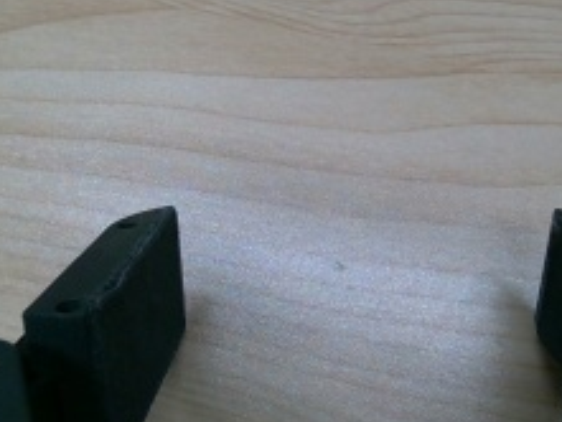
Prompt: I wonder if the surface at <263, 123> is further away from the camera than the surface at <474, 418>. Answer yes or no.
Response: Yes

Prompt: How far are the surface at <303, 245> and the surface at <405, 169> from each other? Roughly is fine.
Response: 29 millimetres

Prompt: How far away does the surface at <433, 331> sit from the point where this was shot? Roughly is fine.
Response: 101 millimetres

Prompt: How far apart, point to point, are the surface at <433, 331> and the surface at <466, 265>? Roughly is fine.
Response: 16 millimetres

